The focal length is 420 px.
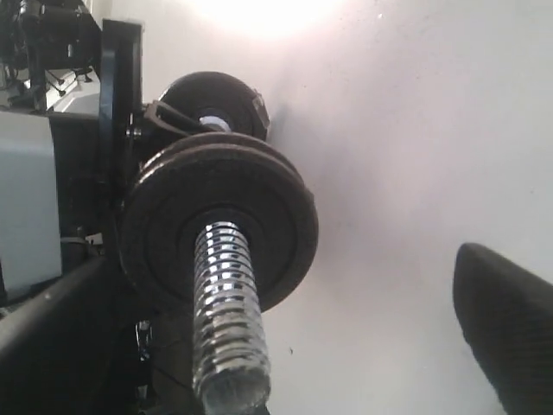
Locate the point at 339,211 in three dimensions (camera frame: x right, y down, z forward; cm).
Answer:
(4.4, 1.6, 29.7)

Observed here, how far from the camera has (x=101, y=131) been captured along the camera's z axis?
206 millimetres

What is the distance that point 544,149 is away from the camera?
18.3 cm

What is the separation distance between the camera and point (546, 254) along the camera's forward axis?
0.179 m

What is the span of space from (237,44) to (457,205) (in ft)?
1.024

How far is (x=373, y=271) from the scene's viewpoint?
26.6cm

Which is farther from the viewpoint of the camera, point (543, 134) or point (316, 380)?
point (316, 380)

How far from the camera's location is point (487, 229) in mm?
203

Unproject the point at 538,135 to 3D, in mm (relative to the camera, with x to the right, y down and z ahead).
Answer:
(114, -23, 186)

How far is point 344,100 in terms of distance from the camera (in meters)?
0.298

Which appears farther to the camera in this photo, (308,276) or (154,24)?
(154,24)

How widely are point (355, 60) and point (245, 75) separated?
16.5 centimetres

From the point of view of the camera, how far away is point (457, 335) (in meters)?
0.215

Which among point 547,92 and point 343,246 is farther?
point 343,246

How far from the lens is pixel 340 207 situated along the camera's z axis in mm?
296

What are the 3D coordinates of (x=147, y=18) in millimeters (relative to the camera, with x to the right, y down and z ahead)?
(-228, -301, 761)

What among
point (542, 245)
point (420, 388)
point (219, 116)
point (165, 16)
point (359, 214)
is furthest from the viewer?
point (165, 16)

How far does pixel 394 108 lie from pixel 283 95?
0.129 m

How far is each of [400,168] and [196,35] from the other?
39.7cm

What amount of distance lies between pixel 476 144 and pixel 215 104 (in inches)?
7.81

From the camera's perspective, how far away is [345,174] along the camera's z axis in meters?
0.293

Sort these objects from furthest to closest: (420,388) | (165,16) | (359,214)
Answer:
(165,16) > (359,214) > (420,388)

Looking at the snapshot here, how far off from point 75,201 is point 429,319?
19.0 cm
